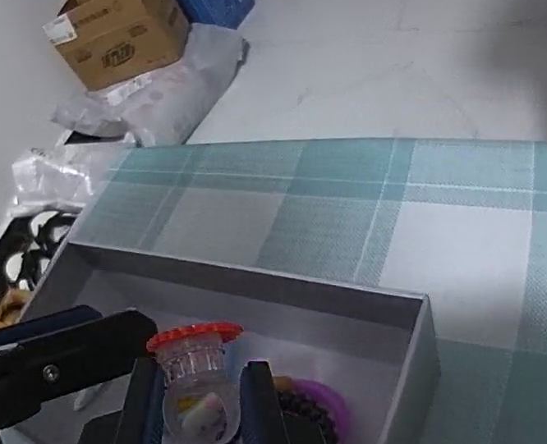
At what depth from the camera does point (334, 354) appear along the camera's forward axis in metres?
0.22

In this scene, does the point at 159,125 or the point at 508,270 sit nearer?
the point at 508,270

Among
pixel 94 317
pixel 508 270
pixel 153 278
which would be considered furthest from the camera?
pixel 153 278

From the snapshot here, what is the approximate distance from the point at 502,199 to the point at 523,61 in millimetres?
822

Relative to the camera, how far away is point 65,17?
100.7cm

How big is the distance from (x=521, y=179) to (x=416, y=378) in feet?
0.46

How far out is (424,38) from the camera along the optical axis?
1.05m

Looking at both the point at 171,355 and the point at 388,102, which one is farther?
the point at 388,102

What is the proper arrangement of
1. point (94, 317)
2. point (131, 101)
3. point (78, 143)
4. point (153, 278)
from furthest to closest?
point (78, 143) → point (131, 101) → point (153, 278) → point (94, 317)

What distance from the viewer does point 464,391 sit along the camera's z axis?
0.19 metres

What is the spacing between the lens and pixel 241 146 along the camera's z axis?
1.123ft

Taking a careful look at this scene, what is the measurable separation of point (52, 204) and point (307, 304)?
1002 mm

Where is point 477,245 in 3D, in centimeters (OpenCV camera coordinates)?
(9.9, 1.1, 23.2)

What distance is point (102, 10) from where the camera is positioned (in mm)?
1000

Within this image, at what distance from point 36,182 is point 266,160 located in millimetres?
891

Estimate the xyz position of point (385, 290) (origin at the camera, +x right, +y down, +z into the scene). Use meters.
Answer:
(0.037, 0.022, 0.164)

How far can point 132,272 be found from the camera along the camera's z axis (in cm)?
24.3

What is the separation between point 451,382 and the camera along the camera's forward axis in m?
0.20

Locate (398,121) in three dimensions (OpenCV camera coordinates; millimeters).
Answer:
(237, -187, 920)

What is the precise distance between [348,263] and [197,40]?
103.8cm

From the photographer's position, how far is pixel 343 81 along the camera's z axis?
105.3cm

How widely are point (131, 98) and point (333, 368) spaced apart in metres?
0.99

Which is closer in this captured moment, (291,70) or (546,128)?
(546,128)
